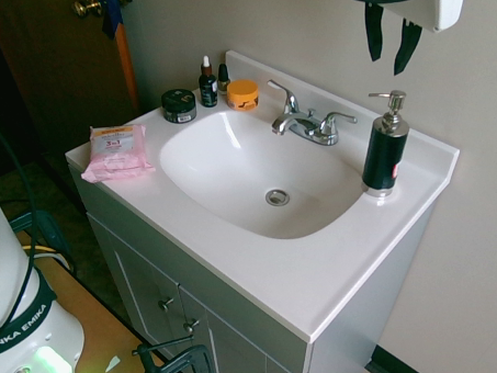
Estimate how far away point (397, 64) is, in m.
0.647
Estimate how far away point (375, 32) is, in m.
0.662
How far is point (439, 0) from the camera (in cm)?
51.7
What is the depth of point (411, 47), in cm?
62.3
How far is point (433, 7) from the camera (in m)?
0.534
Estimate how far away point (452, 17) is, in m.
0.538
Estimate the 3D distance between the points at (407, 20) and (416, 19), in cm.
2.4
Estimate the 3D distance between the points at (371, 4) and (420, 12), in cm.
10.4
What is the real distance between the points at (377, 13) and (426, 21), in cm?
10.8
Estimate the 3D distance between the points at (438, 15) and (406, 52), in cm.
9.3
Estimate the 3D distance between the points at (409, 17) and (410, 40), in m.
0.033
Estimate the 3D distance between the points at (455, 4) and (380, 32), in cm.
15.4
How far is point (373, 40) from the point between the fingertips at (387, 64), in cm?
4.4
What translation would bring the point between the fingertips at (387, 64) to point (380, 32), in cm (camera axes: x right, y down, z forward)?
-1.6, -4.4, -1.5
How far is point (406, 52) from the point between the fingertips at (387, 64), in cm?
6.1
